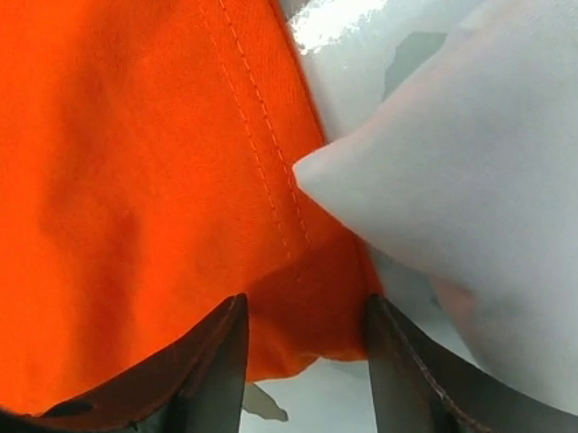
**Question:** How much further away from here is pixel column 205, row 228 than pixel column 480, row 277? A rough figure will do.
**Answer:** 2 inches

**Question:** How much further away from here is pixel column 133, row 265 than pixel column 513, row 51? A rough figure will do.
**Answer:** 3 inches

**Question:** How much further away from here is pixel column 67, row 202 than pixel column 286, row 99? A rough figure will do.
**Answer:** 1 inch

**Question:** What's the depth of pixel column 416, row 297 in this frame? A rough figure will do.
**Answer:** 6 inches

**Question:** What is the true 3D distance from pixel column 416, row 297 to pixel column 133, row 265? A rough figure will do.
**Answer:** 3 inches

